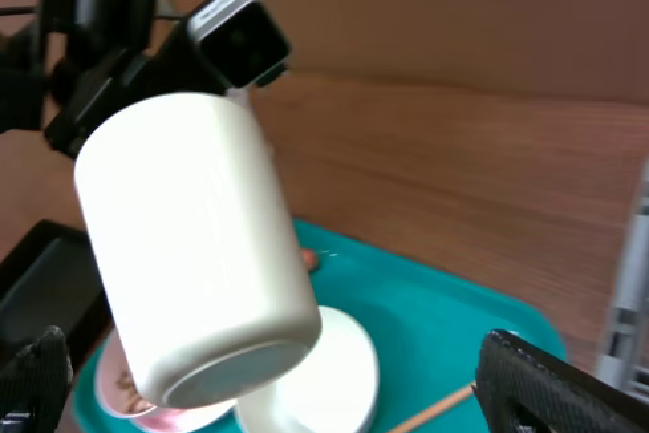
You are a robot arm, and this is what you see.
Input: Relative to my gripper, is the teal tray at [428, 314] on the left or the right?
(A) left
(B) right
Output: (B) right
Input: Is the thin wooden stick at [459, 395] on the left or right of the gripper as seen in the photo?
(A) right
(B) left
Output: (A) right
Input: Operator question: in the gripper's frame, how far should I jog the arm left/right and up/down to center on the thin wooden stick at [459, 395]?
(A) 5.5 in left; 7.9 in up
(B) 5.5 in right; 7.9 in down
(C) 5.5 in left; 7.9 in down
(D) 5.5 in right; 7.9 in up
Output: (B) 5.5 in right; 7.9 in down
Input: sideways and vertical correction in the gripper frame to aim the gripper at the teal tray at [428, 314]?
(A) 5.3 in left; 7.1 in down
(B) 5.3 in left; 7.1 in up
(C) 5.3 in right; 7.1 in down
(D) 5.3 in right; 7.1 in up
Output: (C) 5.3 in right; 7.1 in down
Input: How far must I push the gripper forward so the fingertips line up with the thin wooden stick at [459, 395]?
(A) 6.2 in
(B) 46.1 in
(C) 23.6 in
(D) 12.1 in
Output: (A) 6.2 in
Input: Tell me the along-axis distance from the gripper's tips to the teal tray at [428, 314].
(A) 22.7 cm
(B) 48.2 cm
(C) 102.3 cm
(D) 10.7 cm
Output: (A) 22.7 cm
